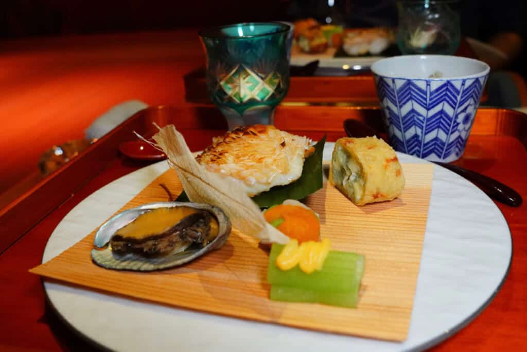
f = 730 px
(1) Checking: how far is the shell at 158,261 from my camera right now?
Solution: 37.0 cm
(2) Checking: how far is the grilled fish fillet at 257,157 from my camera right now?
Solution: 42.3 cm
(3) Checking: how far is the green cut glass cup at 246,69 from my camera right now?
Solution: 52.2 cm
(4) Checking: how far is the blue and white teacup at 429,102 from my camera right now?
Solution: 49.5 cm
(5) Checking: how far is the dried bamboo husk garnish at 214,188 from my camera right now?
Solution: 39.8 cm
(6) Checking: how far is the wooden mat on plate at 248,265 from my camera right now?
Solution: 37.1 cm
